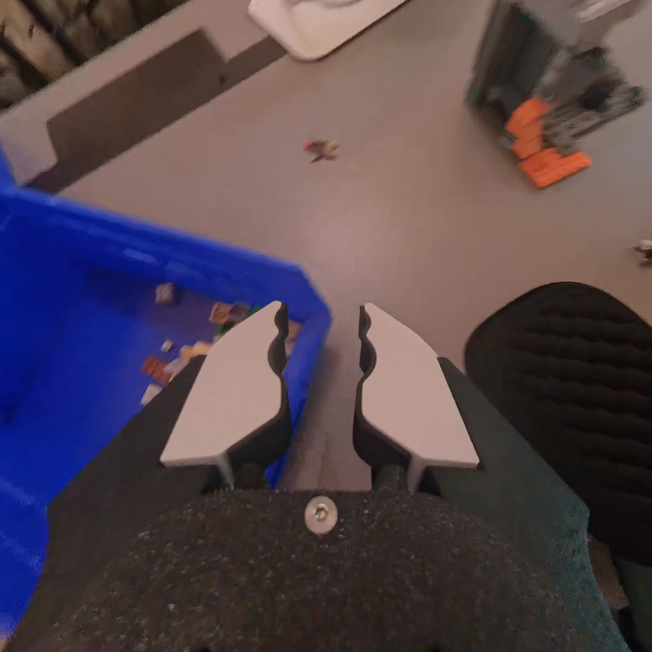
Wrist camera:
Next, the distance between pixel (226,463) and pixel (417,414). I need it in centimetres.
4.9 cm
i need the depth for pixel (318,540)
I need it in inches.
1.8 in
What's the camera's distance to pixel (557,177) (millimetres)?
248 mm
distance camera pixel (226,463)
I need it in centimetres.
6.2 cm
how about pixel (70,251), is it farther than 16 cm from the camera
yes
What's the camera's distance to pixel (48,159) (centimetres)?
36.1 cm
